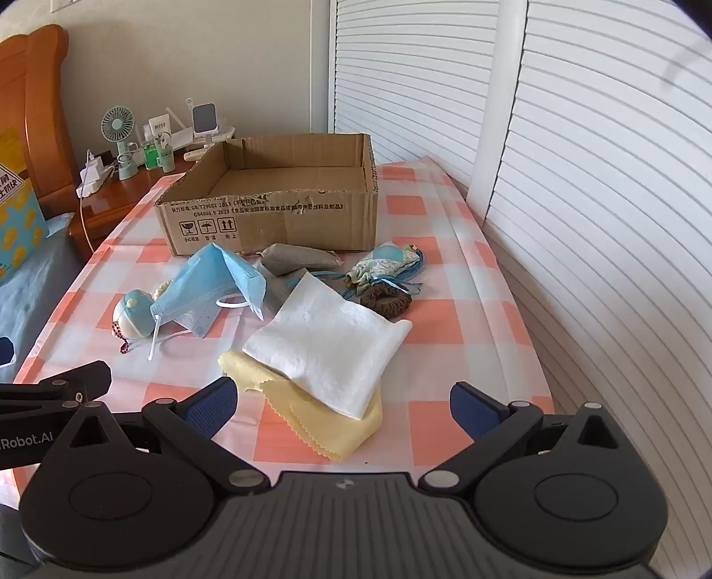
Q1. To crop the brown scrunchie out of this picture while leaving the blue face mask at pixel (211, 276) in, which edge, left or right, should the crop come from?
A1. right

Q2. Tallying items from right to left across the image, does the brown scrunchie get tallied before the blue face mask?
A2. yes

